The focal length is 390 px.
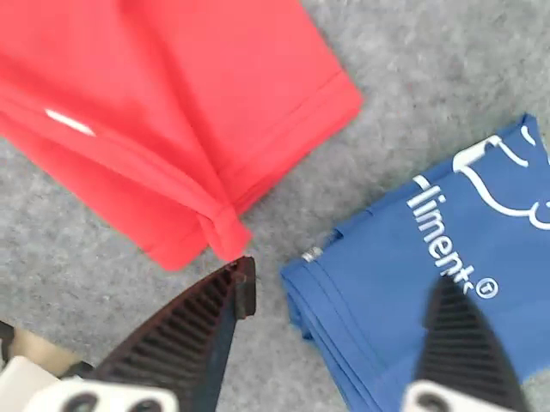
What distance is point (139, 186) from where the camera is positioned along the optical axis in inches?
8.04

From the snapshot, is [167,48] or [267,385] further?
[267,385]

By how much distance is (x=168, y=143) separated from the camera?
0.194m

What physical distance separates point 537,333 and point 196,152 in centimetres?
22.5

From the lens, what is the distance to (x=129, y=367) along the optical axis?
3.19 inches

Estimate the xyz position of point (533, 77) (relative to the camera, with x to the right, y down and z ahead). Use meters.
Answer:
(0.152, -0.072, 0.227)

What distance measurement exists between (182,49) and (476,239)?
0.185 meters

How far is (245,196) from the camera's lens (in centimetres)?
21.3

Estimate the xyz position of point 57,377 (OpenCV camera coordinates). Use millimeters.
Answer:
(-126, 104, 231)

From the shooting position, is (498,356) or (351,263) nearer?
(498,356)

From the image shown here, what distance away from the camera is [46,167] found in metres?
0.195

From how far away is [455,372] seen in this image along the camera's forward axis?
81 mm

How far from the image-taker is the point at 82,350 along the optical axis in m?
0.230

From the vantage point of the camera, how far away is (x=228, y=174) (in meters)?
0.209

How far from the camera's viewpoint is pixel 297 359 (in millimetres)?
258

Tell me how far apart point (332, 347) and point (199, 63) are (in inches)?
6.56

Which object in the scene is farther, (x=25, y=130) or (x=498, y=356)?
(x=25, y=130)

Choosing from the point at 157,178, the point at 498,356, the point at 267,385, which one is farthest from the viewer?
the point at 267,385

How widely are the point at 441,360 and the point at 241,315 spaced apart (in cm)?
5.7

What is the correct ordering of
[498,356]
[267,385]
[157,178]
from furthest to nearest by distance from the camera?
[267,385] > [157,178] > [498,356]

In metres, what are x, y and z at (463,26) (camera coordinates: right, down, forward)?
(0.103, -0.094, 0.210)

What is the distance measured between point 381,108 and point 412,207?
57 millimetres

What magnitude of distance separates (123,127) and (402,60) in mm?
149
